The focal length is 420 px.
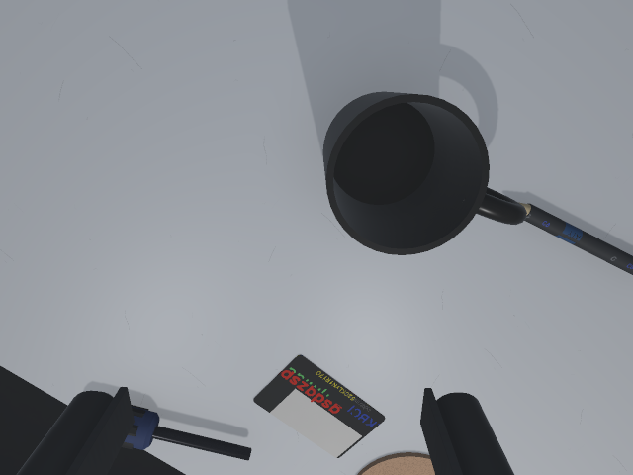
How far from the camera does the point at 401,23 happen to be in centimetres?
22.1

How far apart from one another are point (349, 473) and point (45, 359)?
0.24 meters

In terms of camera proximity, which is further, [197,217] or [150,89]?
[197,217]

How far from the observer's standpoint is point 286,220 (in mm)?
258

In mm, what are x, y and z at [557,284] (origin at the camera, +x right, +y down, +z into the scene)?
(159, 31, 274)

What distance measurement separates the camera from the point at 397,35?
0.731 ft

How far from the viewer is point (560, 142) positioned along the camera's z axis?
242 millimetres

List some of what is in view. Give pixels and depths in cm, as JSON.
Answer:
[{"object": "card", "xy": [318, 407], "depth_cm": 30.7}, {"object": "pen", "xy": [578, 237], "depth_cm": 25.1}, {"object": "screwdriver", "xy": [151, 429], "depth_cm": 28.9}, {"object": "mug", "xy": [408, 173], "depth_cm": 24.4}]

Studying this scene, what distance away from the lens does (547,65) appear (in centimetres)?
22.8

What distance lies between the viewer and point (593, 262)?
0.880 feet

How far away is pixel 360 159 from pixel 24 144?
19.6 centimetres

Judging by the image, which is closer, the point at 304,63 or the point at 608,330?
the point at 304,63

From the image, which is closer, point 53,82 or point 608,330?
point 53,82

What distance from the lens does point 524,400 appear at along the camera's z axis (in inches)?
12.04

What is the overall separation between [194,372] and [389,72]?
23.6 centimetres

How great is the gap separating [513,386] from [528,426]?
0.04 meters

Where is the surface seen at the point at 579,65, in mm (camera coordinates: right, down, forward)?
(144, -94, 228)

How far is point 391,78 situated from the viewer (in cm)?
23.0
